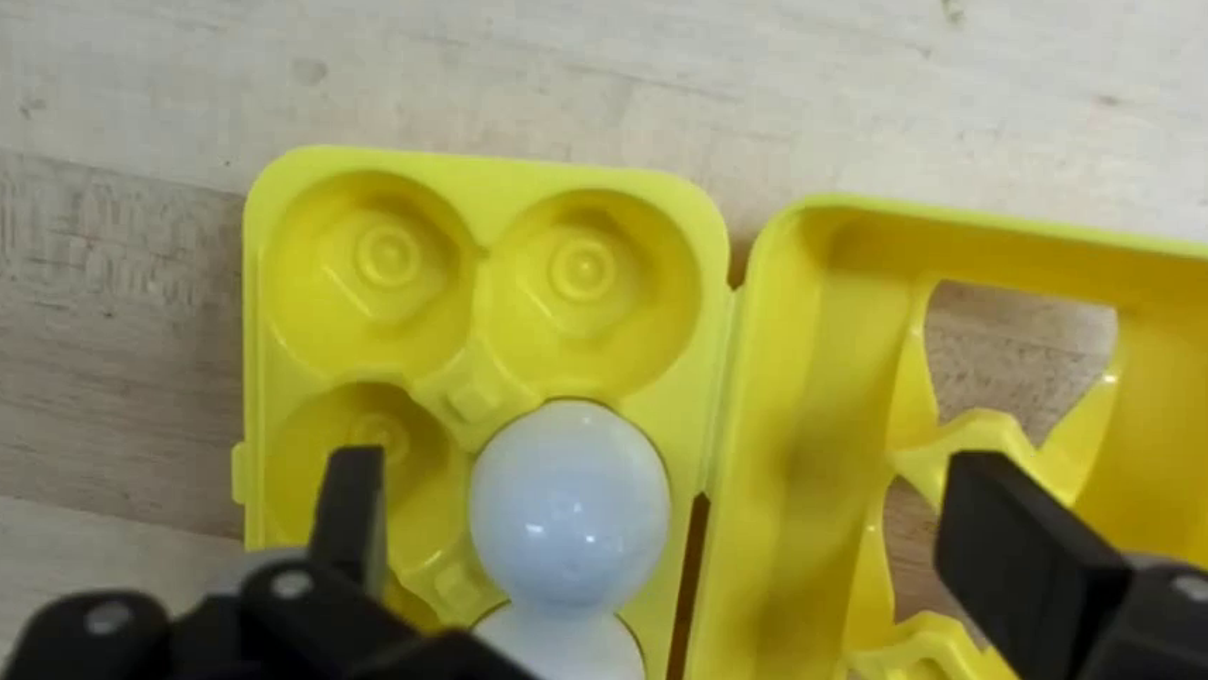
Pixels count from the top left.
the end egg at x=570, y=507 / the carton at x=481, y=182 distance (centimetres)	6.9
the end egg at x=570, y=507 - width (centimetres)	4.3
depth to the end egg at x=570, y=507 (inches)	8.3
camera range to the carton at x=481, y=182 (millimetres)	212
